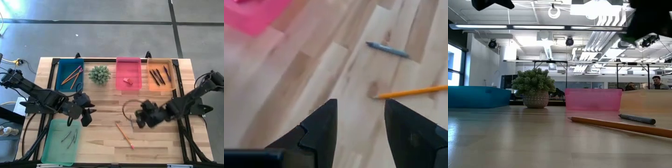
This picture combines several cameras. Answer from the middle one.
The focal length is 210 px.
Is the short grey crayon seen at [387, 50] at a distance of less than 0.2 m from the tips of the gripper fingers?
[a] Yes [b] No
[b] No
